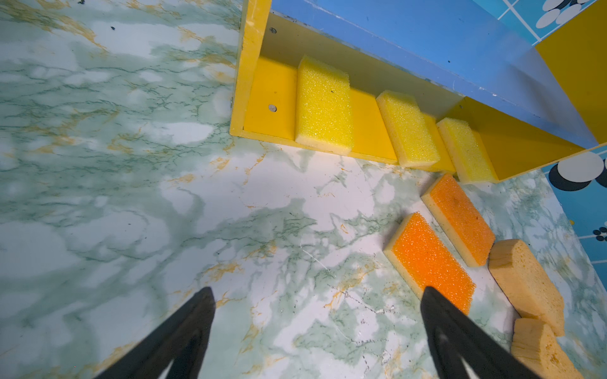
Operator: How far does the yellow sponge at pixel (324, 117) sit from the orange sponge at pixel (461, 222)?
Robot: 10 in
